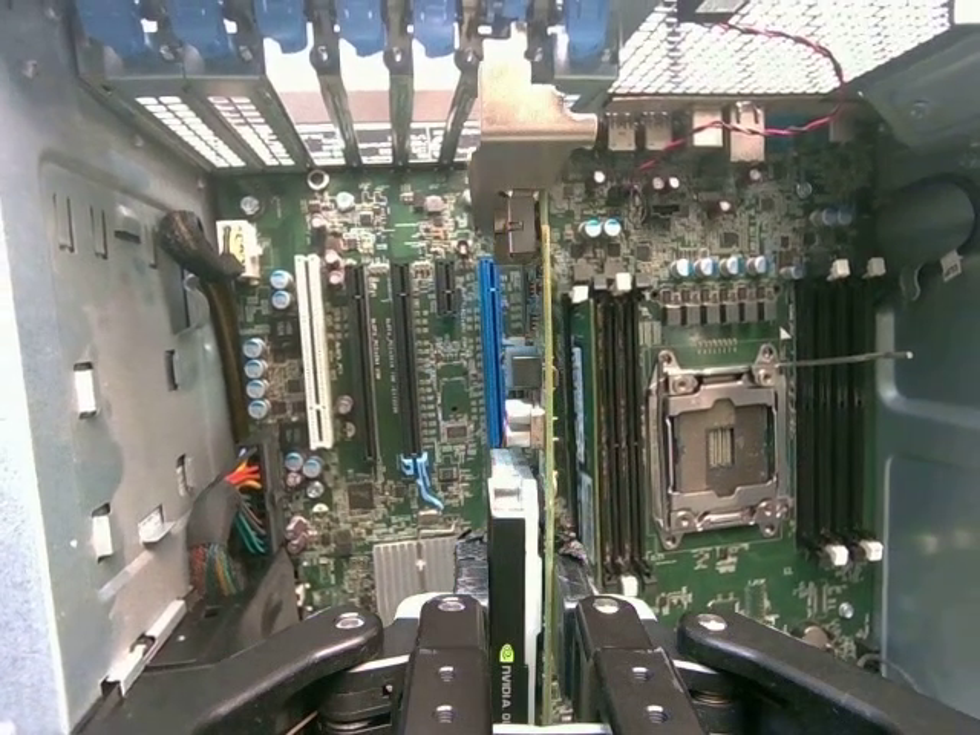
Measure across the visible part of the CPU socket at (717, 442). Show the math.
Actual size: about 8.3 cm
Edges: (713, 368), (723, 527)
Size in the image = sqrt((723 - 713)^2 + (527 - 368)^2) = 159 px
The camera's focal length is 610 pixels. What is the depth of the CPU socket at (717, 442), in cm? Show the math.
Distance from the camera = focal length * actual size / size in the image = 610 * 8.3 / 159 = 31.8 cm
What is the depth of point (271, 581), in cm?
23.0
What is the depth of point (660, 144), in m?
0.278
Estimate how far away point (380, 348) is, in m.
0.282
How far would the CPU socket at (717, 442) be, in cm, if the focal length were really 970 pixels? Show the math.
Distance from the camera = focal length * actual size / size in the image = 970 * 8.3 / 159 = 50.6 cm
